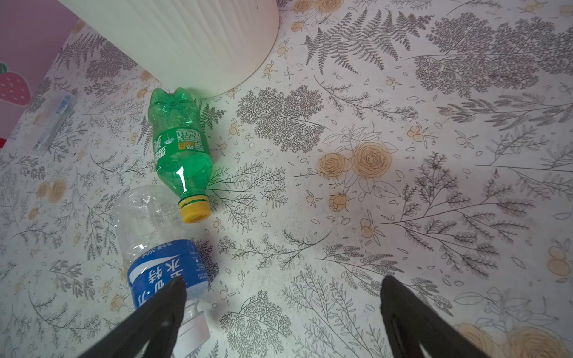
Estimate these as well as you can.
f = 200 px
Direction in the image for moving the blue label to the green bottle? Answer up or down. Up
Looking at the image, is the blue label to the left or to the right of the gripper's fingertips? Left
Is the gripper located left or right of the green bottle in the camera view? Right
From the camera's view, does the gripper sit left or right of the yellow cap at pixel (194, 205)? Right
